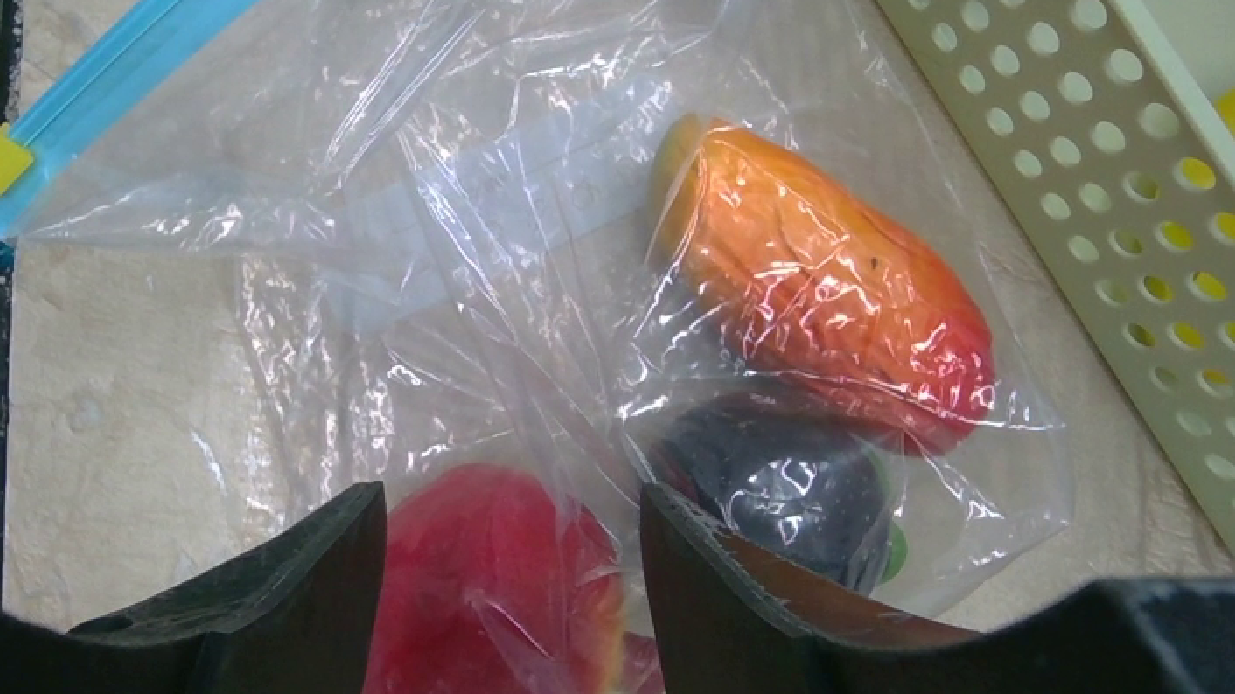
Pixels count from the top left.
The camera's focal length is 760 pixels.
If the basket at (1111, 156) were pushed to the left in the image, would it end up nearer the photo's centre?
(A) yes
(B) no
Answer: A
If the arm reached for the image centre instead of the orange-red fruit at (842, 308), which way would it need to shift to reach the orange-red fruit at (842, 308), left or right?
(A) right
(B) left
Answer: A
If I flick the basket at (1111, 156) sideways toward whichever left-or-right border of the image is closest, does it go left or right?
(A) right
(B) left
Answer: A
